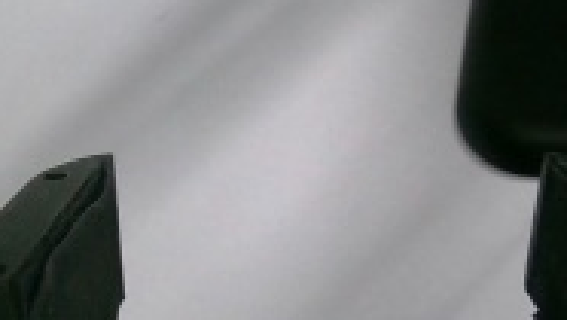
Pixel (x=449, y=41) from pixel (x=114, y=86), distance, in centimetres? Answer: The distance is about 12.3 cm.
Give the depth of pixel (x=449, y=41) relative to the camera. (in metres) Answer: Somewhere near 0.248 m.
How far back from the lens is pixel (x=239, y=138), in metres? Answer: Pixel (x=239, y=138) sits about 0.224 m away.
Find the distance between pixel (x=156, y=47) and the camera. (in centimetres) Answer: Maybe 21.6 cm.
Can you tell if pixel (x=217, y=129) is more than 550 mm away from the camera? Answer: No
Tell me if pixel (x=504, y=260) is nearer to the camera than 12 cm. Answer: No
